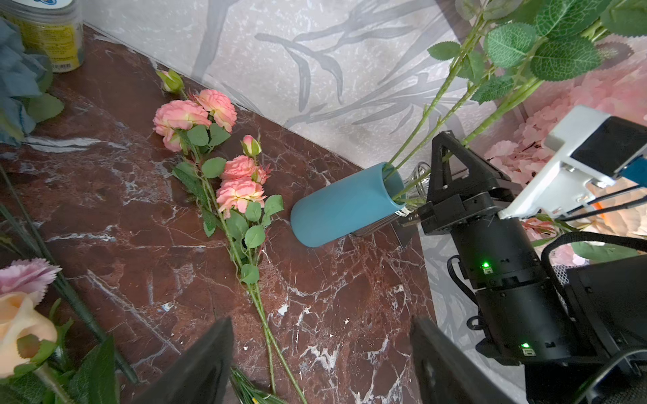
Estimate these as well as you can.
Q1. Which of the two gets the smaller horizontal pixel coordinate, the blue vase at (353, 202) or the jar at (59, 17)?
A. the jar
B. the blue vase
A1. A. the jar

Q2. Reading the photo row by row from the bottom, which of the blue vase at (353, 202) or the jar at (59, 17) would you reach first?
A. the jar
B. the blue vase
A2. B. the blue vase

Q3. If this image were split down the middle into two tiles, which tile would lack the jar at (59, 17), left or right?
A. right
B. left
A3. A. right

